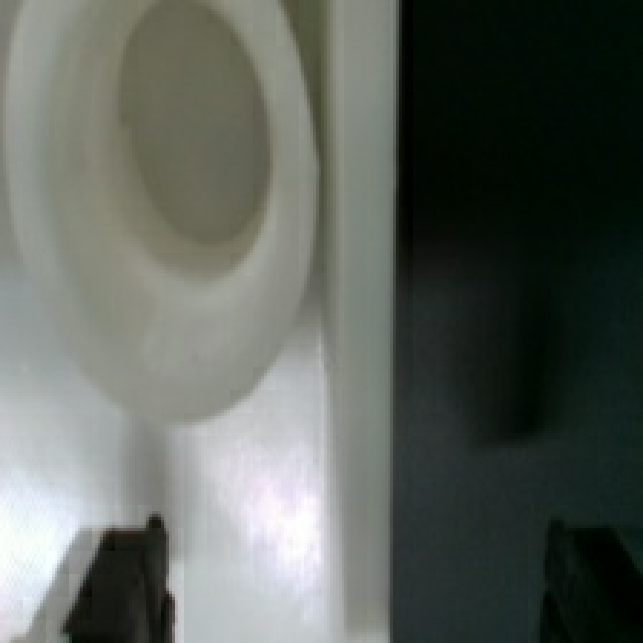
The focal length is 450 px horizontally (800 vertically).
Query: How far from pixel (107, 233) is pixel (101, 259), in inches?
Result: Approx. 0.1in.
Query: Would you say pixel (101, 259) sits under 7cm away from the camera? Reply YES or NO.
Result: NO.
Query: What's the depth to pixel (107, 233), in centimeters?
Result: Approx. 8.4cm.
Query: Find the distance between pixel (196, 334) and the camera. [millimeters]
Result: Approx. 87mm.
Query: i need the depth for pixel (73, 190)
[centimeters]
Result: Approx. 8.0cm.
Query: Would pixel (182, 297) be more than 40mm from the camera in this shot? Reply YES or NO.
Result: YES.
